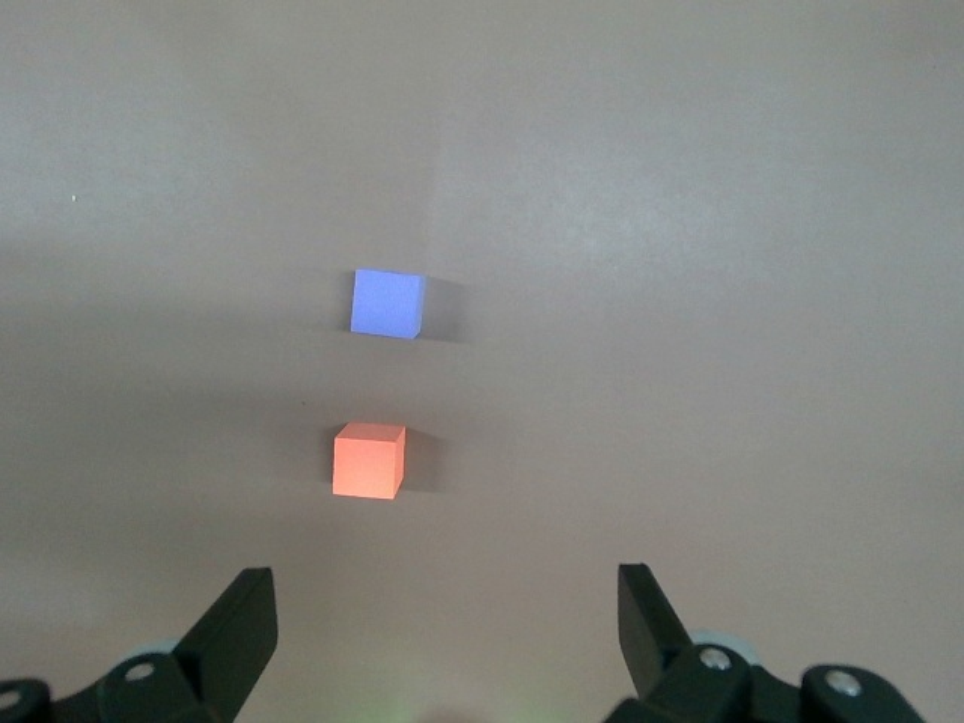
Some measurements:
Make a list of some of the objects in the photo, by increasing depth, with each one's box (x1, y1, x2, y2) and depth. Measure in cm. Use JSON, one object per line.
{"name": "blue cube", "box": [351, 270, 426, 339], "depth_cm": 54.4}
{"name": "orange cube", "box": [333, 422, 405, 499], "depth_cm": 57.6}

